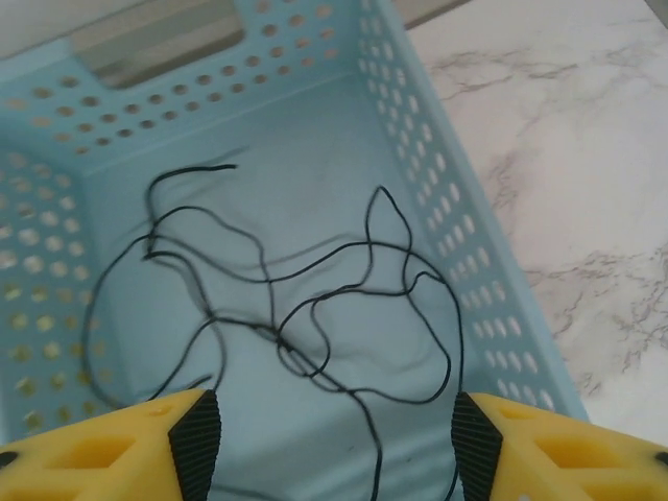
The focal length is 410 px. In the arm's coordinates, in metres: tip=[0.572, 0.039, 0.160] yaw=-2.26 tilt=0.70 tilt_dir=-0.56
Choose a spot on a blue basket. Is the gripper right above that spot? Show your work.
Blue basket: at (438, 158)
Going straight down, the gripper lands at: (363, 378)
Offset right in the image ~ 0.037 m
Offset up in the image ~ 0.095 m
Image right, in the arm's axes = (cos(yaw), sin(yaw)) = (cos(-2.26), sin(-2.26)) = (-0.636, -0.772)
Image up, in the arm's axes = (-sin(yaw), cos(yaw)) = (0.772, -0.636)
Move = offset right * image right + offset up * image up = 0.037 * (-0.636, -0.772) + 0.095 * (0.772, -0.636) = (0.050, -0.089) m
Goal = tip + move = (0.572, 0.039) + (0.050, -0.089) = (0.622, -0.050) m
Distance to move = sqrt(0.050**2 + (-0.089)**2) = 0.102 m
Lined up (within 0.02 m)? 0.102 >= 0.02, so no
